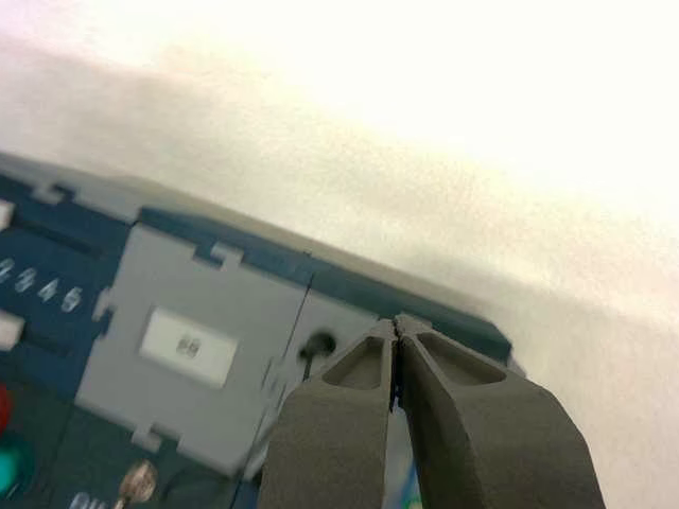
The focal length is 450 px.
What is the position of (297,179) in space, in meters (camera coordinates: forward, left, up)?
(0.313, 0.028, 0.051)

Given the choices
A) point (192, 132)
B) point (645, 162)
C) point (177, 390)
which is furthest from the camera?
point (192, 132)

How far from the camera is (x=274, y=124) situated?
0.317 m

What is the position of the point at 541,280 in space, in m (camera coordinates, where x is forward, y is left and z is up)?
(0.279, -0.128, -0.016)

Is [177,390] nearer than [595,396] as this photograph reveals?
Yes

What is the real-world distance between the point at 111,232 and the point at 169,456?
0.119 metres

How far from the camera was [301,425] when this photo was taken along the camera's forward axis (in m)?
0.073

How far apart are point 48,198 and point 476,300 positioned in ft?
0.835

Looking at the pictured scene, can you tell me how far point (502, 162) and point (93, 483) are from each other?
0.297 meters

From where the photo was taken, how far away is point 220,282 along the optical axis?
229mm

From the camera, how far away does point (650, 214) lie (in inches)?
10.51

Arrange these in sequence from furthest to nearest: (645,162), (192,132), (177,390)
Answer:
(192,132) > (645,162) > (177,390)

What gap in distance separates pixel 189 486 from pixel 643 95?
345 mm

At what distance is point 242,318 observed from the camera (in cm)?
22.7

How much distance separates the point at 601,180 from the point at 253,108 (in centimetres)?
23.6

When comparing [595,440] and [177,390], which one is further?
[595,440]

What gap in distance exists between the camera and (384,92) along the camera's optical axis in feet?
0.991

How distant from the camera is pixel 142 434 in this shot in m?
0.236

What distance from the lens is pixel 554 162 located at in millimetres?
279

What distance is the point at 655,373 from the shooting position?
0.264 metres

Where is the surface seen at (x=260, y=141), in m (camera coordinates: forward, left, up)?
(0.319, 0.055, 0.079)

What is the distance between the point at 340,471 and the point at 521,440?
0.095 ft

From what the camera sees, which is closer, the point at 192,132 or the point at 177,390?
the point at 177,390
